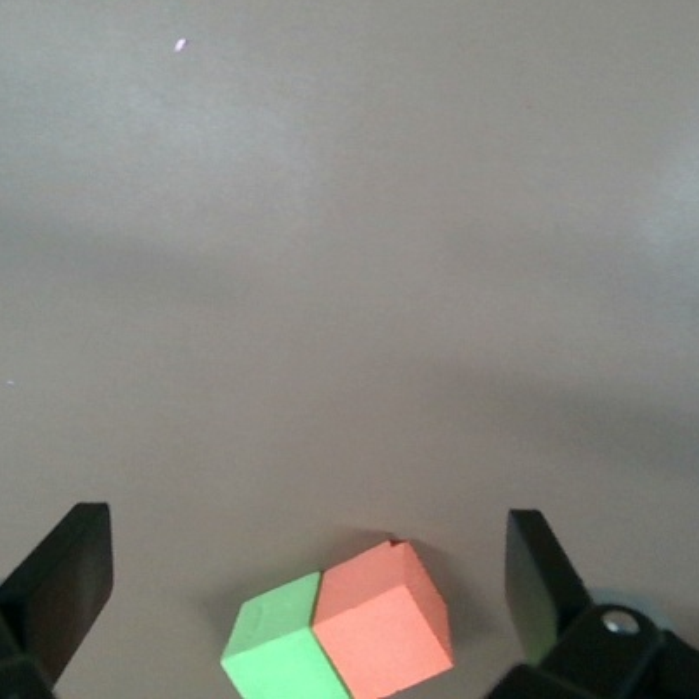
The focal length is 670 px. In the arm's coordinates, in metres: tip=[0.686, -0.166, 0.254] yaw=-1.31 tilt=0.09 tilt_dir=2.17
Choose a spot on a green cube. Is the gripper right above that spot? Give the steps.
Green cube: pixel (285, 649)
Spot straight below the gripper: (371, 341)
Offset right in the picture ≈ -0.049 m
Offset up in the picture ≈ -0.173 m
Picture right, in the arm's axes = (cos(yaw), sin(yaw)) = (cos(-1.31), sin(-1.31)) = (0.258, -0.966)
Picture up, in the arm's axes = (-sin(yaw), cos(yaw)) = (0.966, 0.258)
Move = offset right × picture right + offset up × picture up = -0.049 × (0.258, -0.966) + (-0.173) × (0.966, 0.258) = (-0.180, 0.003) m
New position = tip + move = (0.686, -0.166) + (-0.180, 0.003) = (0.506, -0.163) m
Distance to move = √((-0.180)² + 0.003²) = 0.180 m
Lined up (within 0.02 m)? 0.180 ≥ 0.02, so no
